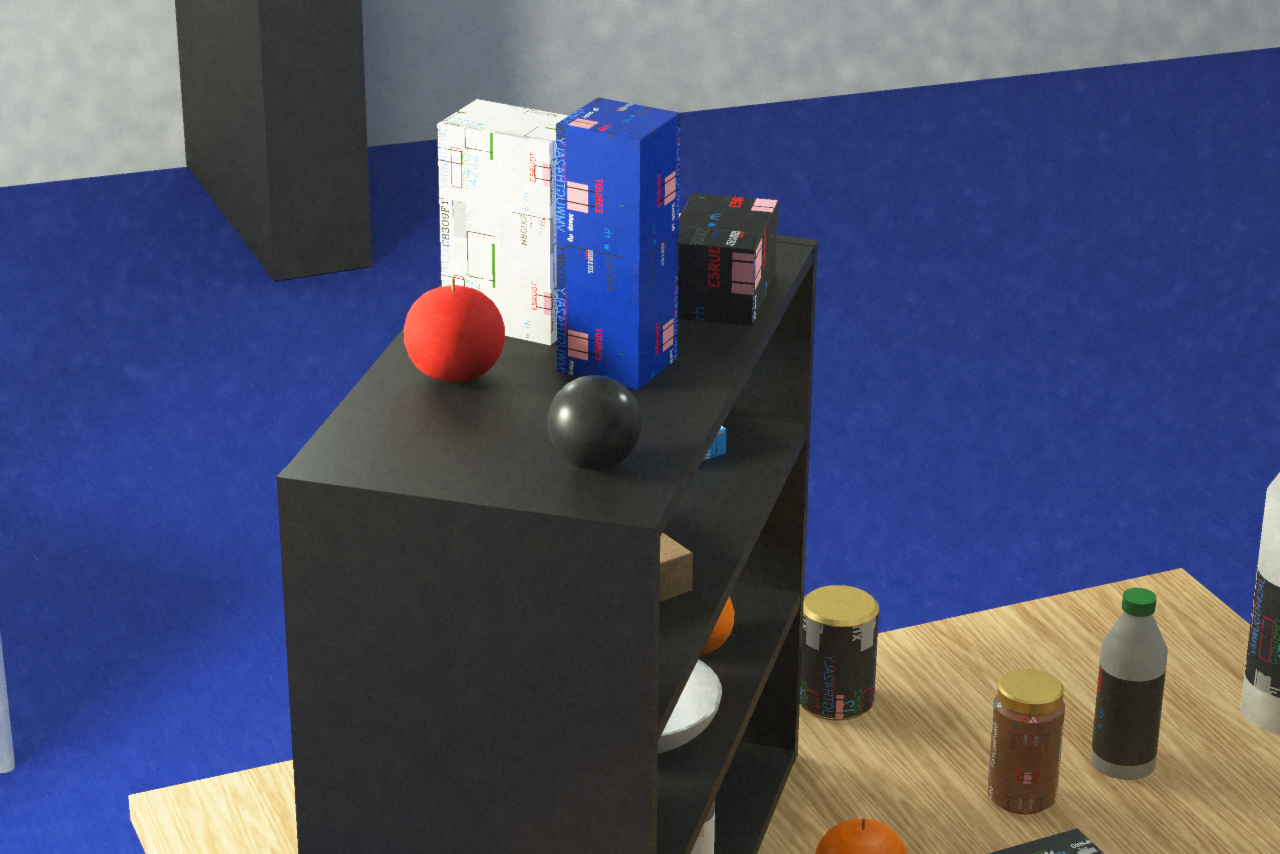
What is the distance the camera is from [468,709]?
2.006 m

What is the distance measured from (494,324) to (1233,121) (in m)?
4.052

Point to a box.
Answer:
[725, 257]

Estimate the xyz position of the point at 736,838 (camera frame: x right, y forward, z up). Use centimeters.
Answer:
(8.5, 244.4, -36.1)

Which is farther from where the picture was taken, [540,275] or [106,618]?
[106,618]

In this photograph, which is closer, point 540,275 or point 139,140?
point 540,275

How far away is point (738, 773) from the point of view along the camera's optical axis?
8.320 feet

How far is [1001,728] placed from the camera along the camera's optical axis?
2474 mm

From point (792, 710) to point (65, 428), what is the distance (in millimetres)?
2259

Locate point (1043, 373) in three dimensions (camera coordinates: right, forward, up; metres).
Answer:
(0.686, 4.739, 0.091)

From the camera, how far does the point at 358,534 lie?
1.965m

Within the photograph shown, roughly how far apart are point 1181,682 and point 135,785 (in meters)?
1.495

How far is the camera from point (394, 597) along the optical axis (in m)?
1.980

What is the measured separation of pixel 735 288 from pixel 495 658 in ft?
1.269

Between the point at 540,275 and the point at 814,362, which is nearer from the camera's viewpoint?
the point at 540,275

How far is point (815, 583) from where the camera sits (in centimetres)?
408.8

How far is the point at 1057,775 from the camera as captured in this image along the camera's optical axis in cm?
250.0

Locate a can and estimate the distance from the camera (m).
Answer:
(839, 652), 2.605 m

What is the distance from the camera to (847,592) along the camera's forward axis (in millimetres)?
2641
